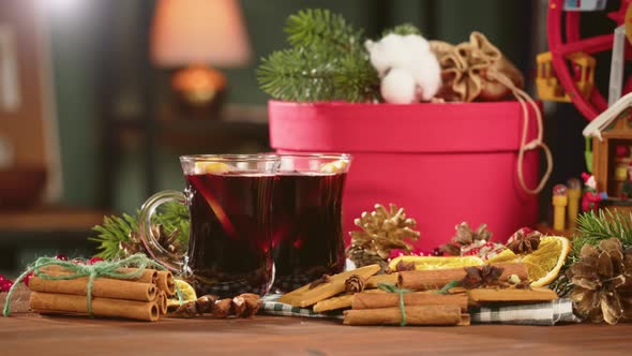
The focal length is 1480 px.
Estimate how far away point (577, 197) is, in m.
1.26
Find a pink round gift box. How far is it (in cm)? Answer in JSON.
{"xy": [422, 161], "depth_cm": 129.2}
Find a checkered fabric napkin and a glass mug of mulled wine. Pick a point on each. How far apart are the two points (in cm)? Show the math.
Checkered fabric napkin: pixel (476, 313), depth ≈ 102.8 cm
Glass mug of mulled wine: pixel (221, 223), depth ≈ 108.2 cm
Offset in the image plane ≈ 19.0 cm
Depth offset = 108.2 - 102.8 = 5.4 cm
Straight-line distance = sqrt(offset in the image plane^2 + depth offset^2) = sqrt(19.0^2 + 5.4^2) = 19.8 cm
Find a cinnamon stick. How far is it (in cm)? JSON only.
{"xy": [96, 306], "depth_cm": 103.8}
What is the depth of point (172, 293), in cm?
106.8
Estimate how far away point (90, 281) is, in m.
1.04
